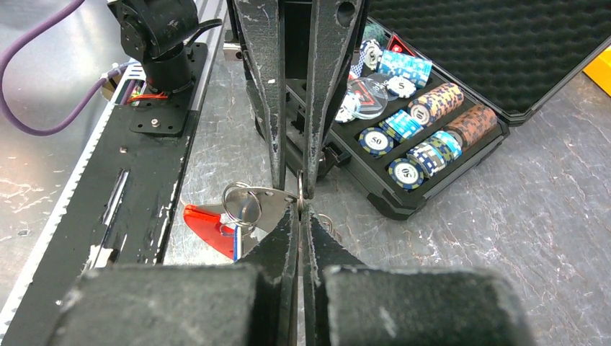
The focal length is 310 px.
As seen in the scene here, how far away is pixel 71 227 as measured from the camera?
1.105 feet

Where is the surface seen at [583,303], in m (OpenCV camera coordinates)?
(0.301, 0.140, 0.333)

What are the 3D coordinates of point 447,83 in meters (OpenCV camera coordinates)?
(0.193, -0.122, 0.416)

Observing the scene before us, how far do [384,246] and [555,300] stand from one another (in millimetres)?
189

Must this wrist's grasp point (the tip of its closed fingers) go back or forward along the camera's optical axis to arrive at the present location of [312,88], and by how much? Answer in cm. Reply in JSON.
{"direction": "back", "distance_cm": 1.8}

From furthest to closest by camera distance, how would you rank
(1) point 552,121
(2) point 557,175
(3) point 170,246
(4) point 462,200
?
(1) point 552,121 → (2) point 557,175 → (4) point 462,200 → (3) point 170,246

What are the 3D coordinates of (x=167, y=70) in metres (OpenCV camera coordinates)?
(-0.182, -0.138, 0.413)

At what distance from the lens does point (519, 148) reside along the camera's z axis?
1.475ft

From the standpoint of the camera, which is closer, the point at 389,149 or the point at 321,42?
the point at 321,42

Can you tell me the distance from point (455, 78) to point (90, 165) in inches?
19.50

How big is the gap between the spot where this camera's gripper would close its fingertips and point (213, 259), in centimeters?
21.9

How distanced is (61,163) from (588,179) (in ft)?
2.27

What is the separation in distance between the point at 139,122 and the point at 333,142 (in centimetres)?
26.2

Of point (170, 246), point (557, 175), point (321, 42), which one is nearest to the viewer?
point (321, 42)

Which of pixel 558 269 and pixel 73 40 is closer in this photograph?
pixel 558 269

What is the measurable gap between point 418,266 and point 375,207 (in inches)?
3.20

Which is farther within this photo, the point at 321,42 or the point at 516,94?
the point at 516,94

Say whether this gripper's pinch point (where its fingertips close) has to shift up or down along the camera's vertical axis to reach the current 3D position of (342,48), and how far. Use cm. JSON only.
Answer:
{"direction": "up", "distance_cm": 6.9}

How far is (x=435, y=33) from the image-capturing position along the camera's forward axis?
474mm

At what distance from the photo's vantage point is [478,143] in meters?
0.38

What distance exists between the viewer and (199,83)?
1.555ft

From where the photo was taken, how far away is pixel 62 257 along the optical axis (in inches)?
12.54

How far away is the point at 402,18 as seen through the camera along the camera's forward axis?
49.3cm

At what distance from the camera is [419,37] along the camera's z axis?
48.1cm

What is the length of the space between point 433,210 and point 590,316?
0.19m

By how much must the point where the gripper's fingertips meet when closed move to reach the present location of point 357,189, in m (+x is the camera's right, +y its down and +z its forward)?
(0.068, 0.003, 0.242)

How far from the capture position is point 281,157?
5.50 inches
